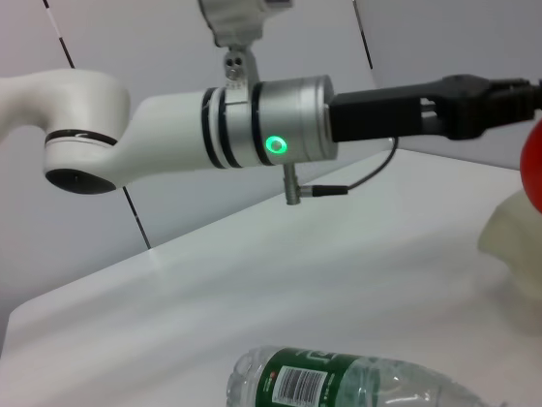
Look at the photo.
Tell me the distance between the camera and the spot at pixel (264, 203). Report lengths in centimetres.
Roughly 84.8 centimeters.
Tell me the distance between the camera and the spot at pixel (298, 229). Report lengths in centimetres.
Roughly 70.5 centimeters.
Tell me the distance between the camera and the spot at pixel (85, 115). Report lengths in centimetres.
Roughly 41.9 centimeters.
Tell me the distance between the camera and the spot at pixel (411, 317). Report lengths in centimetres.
Roughly 45.5 centimeters.
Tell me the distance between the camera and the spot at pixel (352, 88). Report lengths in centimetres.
Roughly 87.3 centimeters.
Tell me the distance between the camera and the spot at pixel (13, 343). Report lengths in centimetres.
Roughly 65.2 centimeters.
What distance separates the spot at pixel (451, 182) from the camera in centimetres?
Maybe 69.6 centimeters.
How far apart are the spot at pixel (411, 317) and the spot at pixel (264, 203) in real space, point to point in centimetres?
Roughly 41.9 centimeters.
